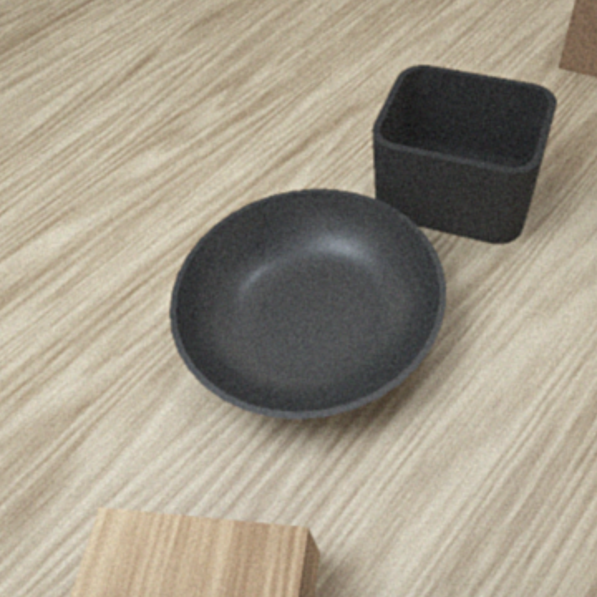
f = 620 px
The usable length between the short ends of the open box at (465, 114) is 7 centimeters.
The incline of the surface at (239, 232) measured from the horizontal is 53 degrees.
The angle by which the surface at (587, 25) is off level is 90 degrees.
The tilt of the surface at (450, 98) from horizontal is 90 degrees.
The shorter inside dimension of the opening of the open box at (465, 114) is 6 centimeters.
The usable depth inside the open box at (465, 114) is 5 centimeters.
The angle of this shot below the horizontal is 55 degrees.
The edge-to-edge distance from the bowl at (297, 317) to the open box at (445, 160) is 1 centimeter.
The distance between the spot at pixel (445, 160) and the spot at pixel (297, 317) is 10 centimeters.
